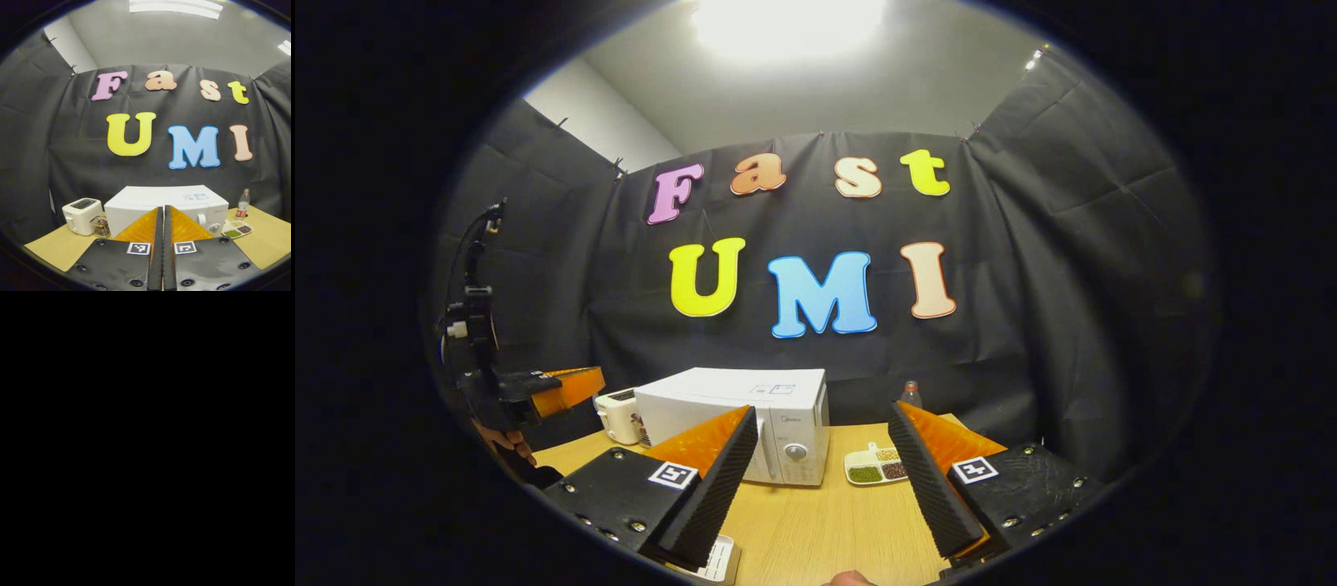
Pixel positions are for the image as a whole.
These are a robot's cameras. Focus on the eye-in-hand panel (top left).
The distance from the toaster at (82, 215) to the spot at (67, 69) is 1.512 metres.
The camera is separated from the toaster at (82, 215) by 0.461 metres.
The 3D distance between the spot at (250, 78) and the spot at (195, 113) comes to 1.045 metres.
